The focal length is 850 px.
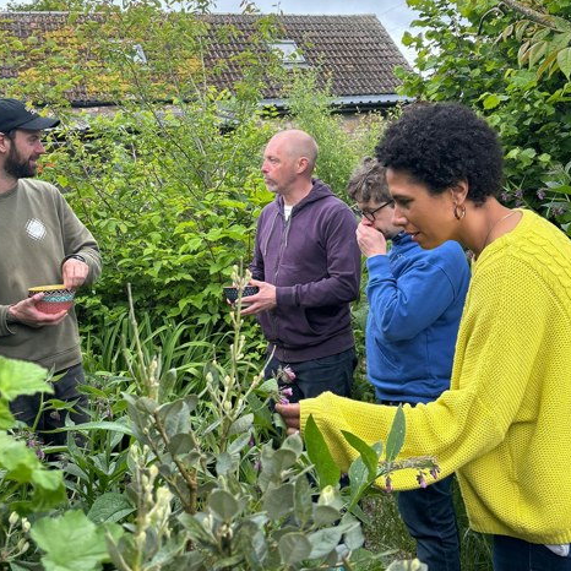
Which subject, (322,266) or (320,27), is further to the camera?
(320,27)

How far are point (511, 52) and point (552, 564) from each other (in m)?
3.73

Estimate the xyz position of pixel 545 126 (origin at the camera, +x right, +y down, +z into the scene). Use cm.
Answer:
(145, -88, 484)

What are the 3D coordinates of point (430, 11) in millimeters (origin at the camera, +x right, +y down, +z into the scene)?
(931, -1758, 5583)

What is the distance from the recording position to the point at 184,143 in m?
6.70

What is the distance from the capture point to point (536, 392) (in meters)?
1.95

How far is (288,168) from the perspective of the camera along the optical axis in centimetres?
452

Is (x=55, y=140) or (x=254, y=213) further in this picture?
(x=55, y=140)

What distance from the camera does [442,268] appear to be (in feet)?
10.6

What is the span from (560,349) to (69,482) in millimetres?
1097

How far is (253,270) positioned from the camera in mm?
4810

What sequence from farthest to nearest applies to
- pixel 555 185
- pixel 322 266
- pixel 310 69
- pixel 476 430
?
pixel 310 69, pixel 322 266, pixel 555 185, pixel 476 430

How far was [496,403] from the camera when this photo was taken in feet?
6.16

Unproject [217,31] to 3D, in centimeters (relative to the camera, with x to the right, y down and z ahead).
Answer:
(-56, -210, 711)

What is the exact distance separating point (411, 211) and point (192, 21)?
536 cm

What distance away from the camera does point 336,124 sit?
18.8 metres

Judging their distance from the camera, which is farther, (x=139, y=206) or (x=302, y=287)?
(x=139, y=206)

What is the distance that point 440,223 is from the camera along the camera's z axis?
2.08 meters

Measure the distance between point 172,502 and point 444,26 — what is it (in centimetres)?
492

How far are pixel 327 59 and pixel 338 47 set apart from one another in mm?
962

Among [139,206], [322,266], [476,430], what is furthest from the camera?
[139,206]

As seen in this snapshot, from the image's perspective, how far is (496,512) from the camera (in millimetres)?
2017

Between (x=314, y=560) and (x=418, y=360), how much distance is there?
7.84 ft
